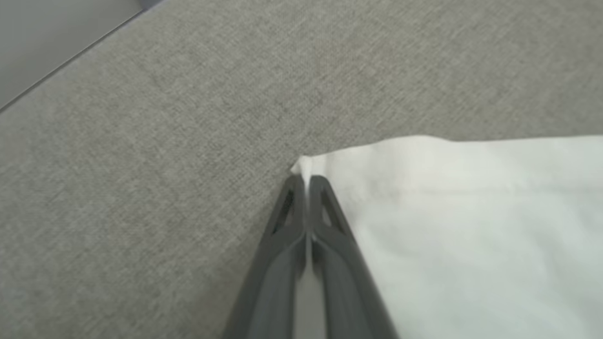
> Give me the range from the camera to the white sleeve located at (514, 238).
8.8 centimeters
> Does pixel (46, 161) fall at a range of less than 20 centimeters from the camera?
yes
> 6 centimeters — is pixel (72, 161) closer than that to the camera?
no
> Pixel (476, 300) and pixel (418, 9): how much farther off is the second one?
3.5 centimeters
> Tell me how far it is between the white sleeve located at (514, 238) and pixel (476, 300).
2.2 centimeters
